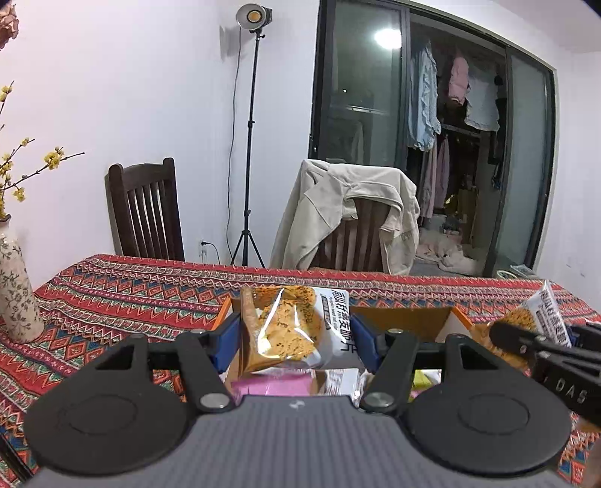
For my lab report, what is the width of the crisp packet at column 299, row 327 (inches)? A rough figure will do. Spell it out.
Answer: Two inches.
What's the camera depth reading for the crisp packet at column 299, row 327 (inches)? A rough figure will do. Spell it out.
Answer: Five inches.
